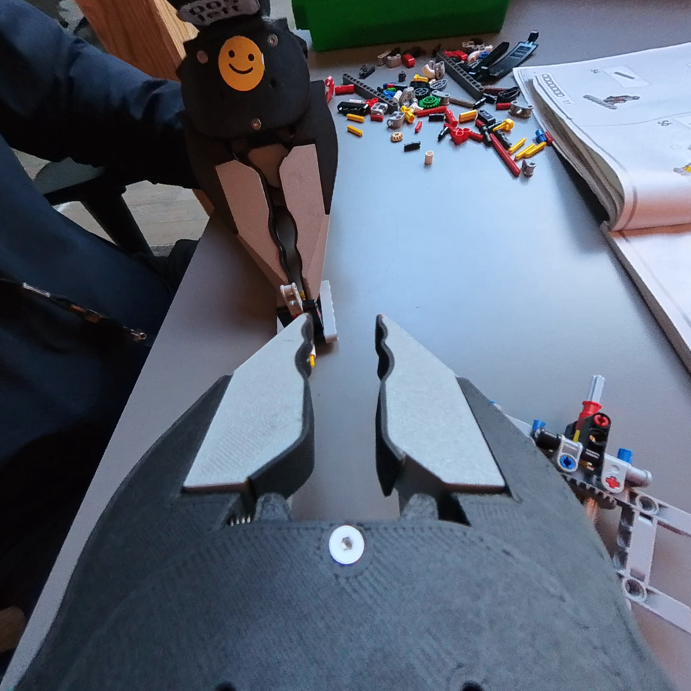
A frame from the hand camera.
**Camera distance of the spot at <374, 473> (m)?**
Maybe 0.157 m.

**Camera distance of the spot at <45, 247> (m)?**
Maybe 0.235 m.

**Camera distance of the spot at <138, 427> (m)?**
Maybe 0.189 m.

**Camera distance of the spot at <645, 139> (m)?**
Maybe 0.222 m.

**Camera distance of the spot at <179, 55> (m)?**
Maybe 0.725 m.

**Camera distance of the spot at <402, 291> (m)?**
Maybe 0.211 m.

